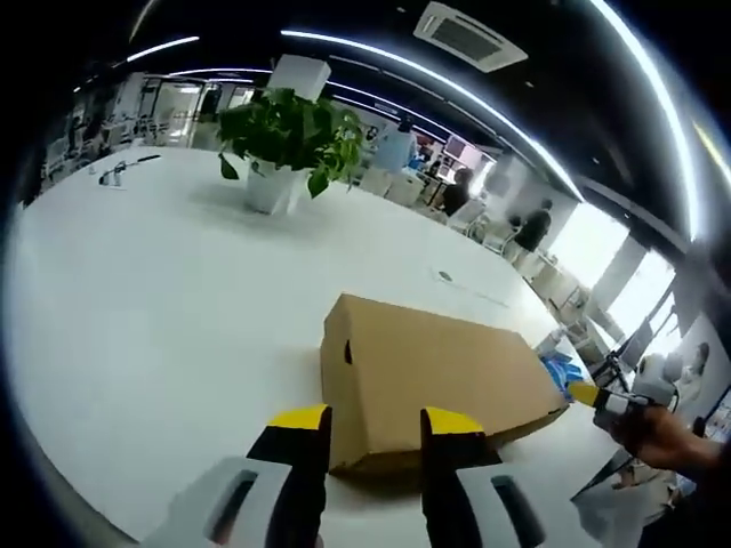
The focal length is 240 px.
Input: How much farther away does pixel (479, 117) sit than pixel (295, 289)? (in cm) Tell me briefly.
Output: 311.0cm more distance.
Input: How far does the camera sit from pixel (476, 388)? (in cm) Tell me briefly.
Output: Around 18.4cm.
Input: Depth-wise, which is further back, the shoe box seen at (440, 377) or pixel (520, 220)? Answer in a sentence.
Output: Pixel (520, 220) lies farther out.
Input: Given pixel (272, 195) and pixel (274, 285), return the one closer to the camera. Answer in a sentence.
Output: Pixel (274, 285) is closer to the camera.
